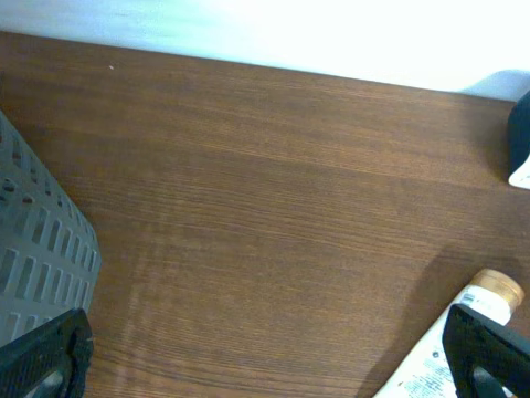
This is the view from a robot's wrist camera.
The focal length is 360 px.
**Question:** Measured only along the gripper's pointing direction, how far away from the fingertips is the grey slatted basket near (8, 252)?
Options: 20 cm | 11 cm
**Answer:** 11 cm

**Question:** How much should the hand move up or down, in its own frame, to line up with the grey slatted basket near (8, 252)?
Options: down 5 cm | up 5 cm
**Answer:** down 5 cm

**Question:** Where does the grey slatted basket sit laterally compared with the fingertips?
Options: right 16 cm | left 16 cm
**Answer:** left 16 cm

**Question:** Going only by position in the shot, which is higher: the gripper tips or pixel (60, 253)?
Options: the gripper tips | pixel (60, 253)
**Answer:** pixel (60, 253)

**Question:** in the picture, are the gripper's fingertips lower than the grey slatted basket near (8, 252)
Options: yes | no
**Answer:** yes

